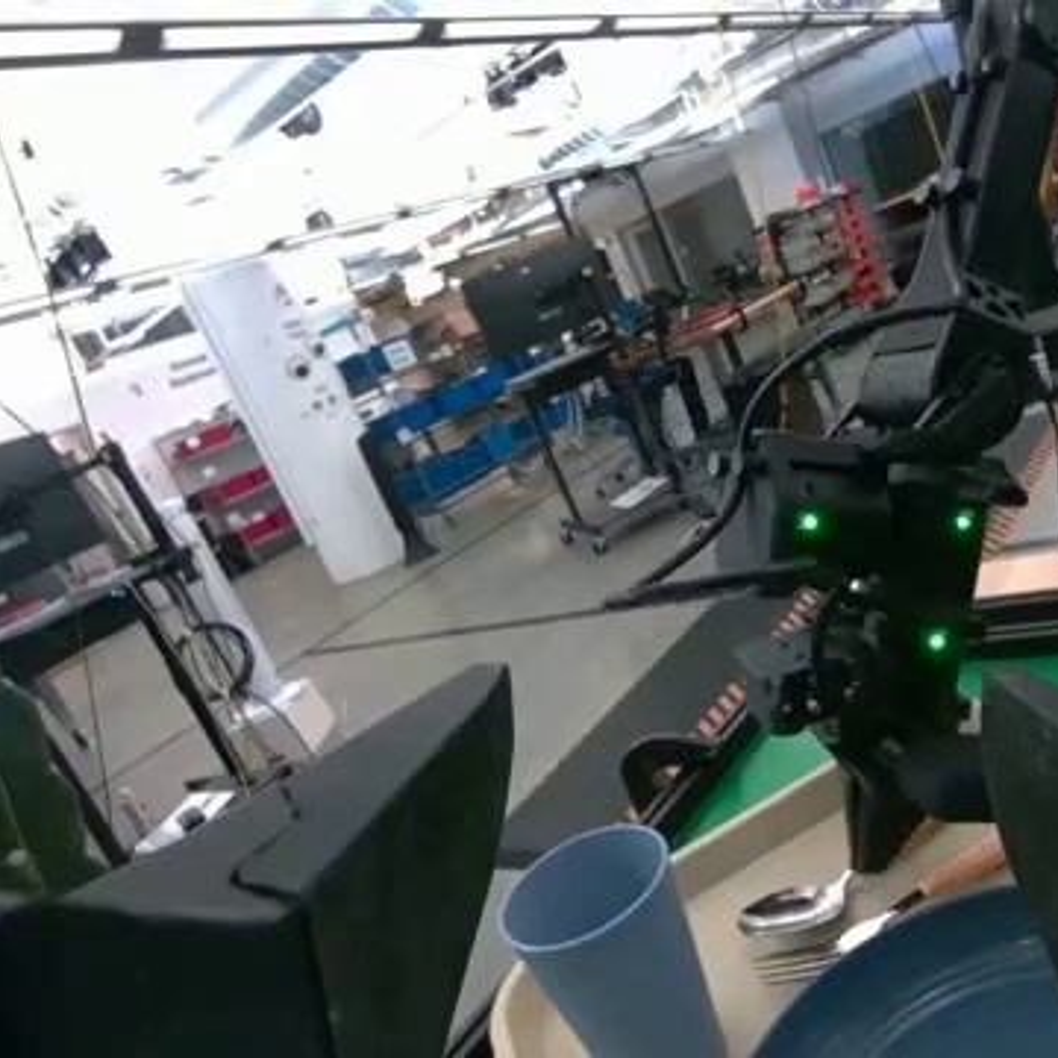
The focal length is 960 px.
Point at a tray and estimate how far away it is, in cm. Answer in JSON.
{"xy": [780, 847], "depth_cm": 62.5}
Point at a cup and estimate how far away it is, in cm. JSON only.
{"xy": [624, 980], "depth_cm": 42.9}
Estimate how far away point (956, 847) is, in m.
0.552
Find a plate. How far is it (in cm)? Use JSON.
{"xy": [941, 988], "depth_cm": 46.3}
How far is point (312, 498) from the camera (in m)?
5.095
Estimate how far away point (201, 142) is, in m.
4.710
